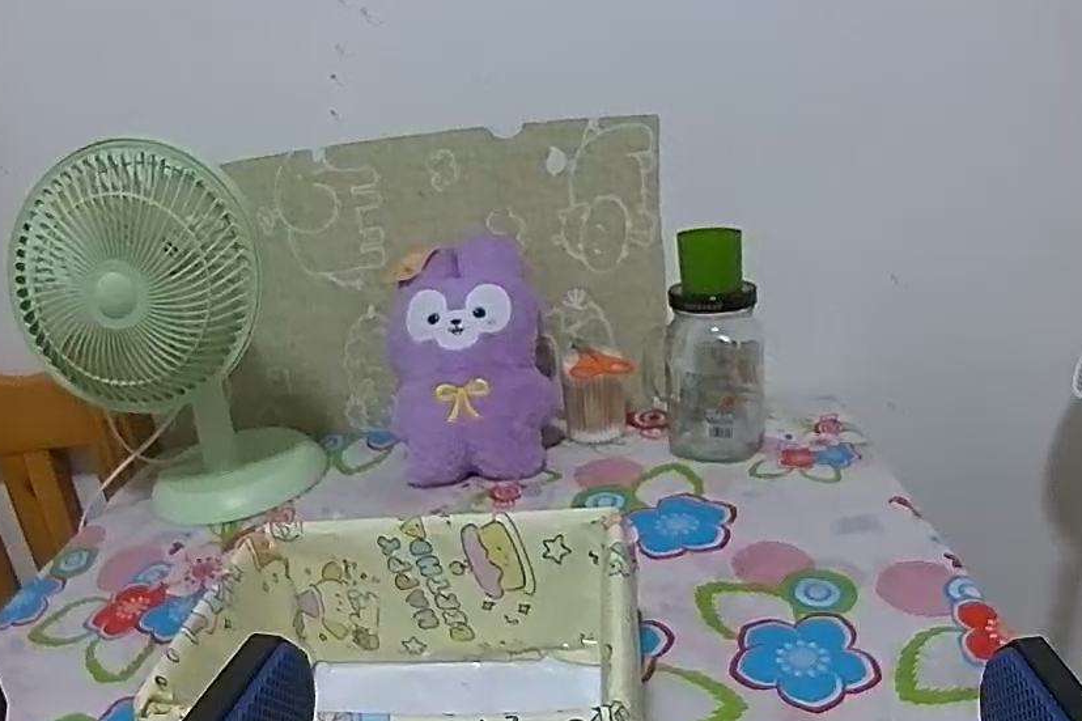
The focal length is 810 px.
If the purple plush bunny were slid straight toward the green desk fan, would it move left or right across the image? Left
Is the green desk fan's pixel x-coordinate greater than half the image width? No
